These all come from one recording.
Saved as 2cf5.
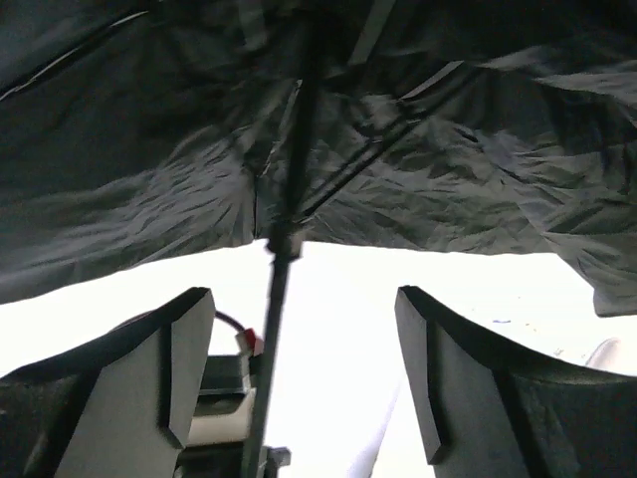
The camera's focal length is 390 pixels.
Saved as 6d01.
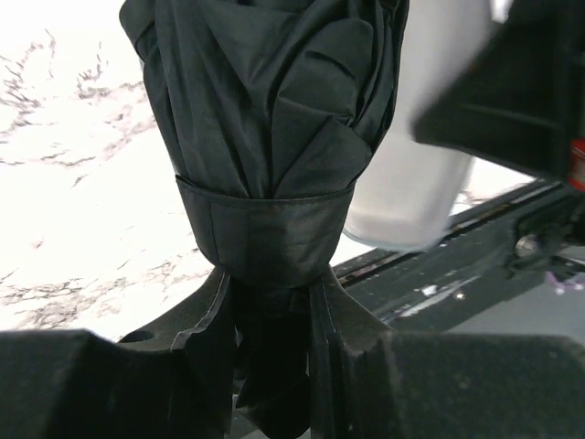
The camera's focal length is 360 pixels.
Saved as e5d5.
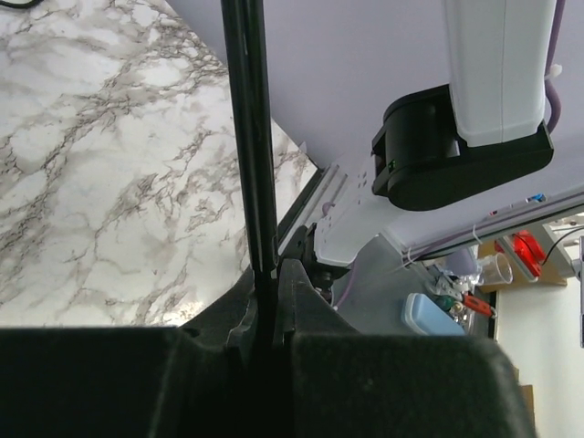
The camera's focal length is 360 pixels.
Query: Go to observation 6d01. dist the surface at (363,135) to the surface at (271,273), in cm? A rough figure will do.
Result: About 5 cm apart.
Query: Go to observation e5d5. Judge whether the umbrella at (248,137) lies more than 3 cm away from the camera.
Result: Yes.
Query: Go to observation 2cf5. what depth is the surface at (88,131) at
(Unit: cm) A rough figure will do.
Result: Estimated at 24 cm.
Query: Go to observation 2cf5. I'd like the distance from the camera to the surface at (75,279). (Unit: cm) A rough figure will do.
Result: Estimated at 36 cm.
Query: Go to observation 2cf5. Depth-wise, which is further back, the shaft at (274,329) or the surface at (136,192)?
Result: Probably the surface at (136,192).
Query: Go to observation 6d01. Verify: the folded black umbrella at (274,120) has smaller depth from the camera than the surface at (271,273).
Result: Yes.
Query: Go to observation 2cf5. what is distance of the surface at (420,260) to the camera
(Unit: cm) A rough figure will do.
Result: Depth: 101 cm.
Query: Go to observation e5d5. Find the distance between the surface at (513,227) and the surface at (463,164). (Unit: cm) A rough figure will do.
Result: My estimate is 53 cm.
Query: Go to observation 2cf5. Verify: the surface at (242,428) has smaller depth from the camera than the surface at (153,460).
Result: No.
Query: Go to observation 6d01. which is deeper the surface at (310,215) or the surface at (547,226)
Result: The surface at (547,226).
